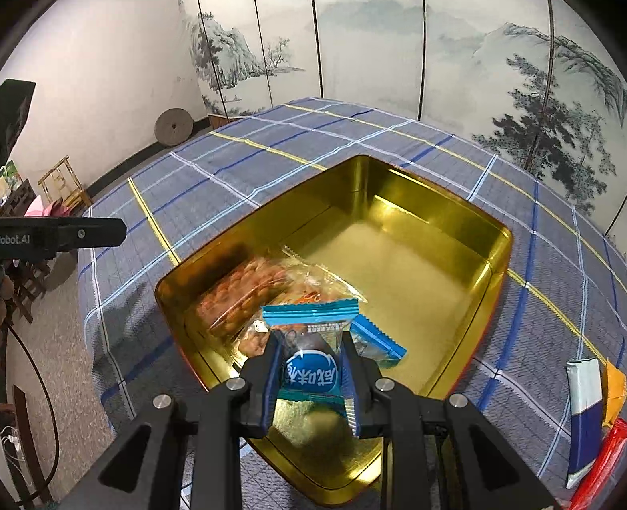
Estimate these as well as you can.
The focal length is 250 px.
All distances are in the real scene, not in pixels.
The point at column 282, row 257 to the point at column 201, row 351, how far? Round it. Around 0.10 m
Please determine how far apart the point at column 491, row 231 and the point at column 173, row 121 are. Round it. Around 3.06 m
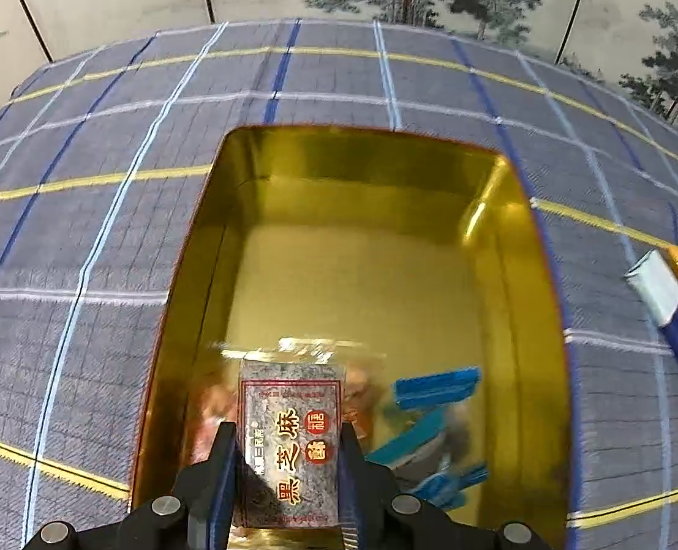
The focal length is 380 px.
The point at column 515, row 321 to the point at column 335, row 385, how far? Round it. Around 0.14 m
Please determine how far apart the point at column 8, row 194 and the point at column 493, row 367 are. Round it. Around 0.43 m
